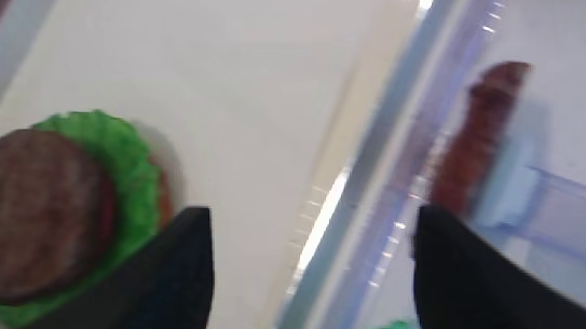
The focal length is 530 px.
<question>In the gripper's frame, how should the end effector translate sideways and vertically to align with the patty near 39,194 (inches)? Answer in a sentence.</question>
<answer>The gripper should go 5.3 in to the left and 2.3 in down.</answer>
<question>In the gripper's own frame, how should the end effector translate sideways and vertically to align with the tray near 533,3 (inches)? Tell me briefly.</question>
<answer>Go 4.4 in to the right and 1.2 in up.</answer>
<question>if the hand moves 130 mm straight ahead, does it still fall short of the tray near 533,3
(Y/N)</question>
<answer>Y</answer>
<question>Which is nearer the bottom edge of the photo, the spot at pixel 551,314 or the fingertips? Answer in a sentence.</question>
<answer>The spot at pixel 551,314 is closer to the bottom edge than the fingertips.</answer>
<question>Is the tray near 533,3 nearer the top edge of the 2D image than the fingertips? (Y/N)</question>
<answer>Y.</answer>
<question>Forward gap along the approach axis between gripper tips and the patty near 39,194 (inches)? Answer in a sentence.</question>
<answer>The forward offset of the patty near 39,194 from the gripper's fingertips along the approach axis is 5.1 in.</answer>
